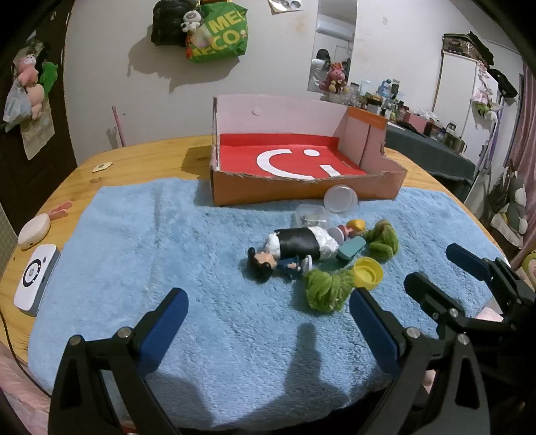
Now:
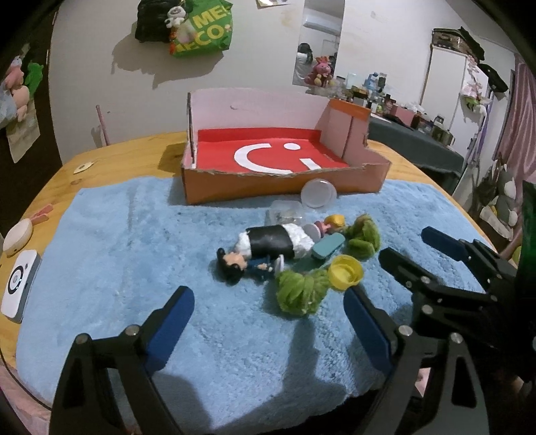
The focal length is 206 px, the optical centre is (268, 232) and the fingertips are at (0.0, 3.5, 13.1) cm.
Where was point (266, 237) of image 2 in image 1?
[294, 238]
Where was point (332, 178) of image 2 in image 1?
[353, 184]
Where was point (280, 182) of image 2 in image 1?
[305, 187]
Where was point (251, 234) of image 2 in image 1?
[280, 235]
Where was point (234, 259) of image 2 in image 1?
[265, 258]
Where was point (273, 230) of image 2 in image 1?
[301, 232]
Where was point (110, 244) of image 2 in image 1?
[136, 242]
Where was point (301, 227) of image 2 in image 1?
[326, 230]
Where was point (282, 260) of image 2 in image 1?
[310, 260]
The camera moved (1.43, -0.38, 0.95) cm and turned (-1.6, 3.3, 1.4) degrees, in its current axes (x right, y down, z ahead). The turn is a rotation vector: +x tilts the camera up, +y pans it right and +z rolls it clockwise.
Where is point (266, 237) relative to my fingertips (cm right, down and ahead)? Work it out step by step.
Same point in image 1: (294, 238)
Lens distortion: small
Corrected for the turn = (294, 238) rotated by (1.6, -3.3, -1.4) degrees = (282, 232)
Disparity in x = 282 - 266 = 16 px
Pixels from centre = 282 - 268 = 14 px
Depth = (focal length · move right - pixels from centre · move ahead) / disparity = (206 · 1.43 - 14 · 0.95) / 16 = (294.58 - 13.3) / 16 = 281.28 / 16 = 17.6 cm
Right of the camera = (x - centre x) · depth / focal length = (266 - 268) · 17.6 / 206 = -0.2 cm
Down from the camera = (y - centre y) · depth / focal length = (237 - 232) · 17.6 / 206 = 0.4 cm
From the fingertips = (right, down, depth) - fingertips = (-0.2, 0.4, 17.6) - (0.0, 3.5, 13.1) = (-0.2, -3.1, 4.5) cm
Between the fingers? no
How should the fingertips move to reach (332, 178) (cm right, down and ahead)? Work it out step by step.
Same point in image 1: (353, 184)
Lens distortion: small
Corrected for the turn = (353, 184) rotated by (1.6, -3.3, -1.4) degrees = (339, 177)
Disparity in x = 339 - 332 = 7 px, too small to triangulate
Depth ≈ 22.3 cm
Right of the camera ≈ 7.4 cm
Down from the camera ≈ -6.3 cm
From the fingertips = (right, down, depth) - fingertips = (7.4, -6.3, 22.3) - (0.0, 3.5, 13.1) = (7.4, -9.8, 9.2) cm
Between the fingers? no
